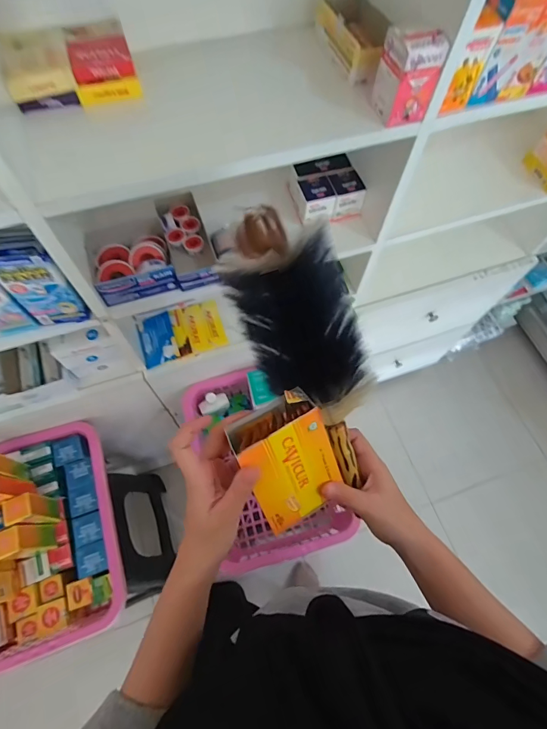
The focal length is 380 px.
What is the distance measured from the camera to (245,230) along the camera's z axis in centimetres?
32.8

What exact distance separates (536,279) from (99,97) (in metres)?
1.434

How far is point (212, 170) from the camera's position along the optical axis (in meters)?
0.632

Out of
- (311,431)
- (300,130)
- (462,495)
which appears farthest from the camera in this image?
(462,495)

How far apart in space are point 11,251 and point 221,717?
0.542 metres

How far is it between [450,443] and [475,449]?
0.130 m

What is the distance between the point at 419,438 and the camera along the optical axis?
2.005 metres

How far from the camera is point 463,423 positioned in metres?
1.803

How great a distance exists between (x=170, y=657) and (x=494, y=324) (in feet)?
5.184

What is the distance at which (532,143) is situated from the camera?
838 millimetres

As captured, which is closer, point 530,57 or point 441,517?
point 530,57

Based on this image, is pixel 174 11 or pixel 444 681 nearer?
pixel 444 681

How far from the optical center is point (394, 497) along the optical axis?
15.20 inches

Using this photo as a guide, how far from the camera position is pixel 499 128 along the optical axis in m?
0.858

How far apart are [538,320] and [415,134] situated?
4.462 feet

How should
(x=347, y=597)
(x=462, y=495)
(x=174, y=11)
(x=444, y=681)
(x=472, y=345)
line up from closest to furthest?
(x=444, y=681), (x=347, y=597), (x=174, y=11), (x=472, y=345), (x=462, y=495)

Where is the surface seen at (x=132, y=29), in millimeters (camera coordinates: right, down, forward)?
(-269, -641, 723)

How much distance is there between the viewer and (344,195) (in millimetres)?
656

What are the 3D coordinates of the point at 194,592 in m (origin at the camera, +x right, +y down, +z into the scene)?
(-0.069, 0.199, 0.330)

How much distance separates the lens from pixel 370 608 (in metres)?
0.456

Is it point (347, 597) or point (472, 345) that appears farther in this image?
point (472, 345)

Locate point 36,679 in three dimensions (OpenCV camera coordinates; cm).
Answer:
(-77.0, 102.1, 122.6)

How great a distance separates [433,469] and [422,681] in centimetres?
191.2
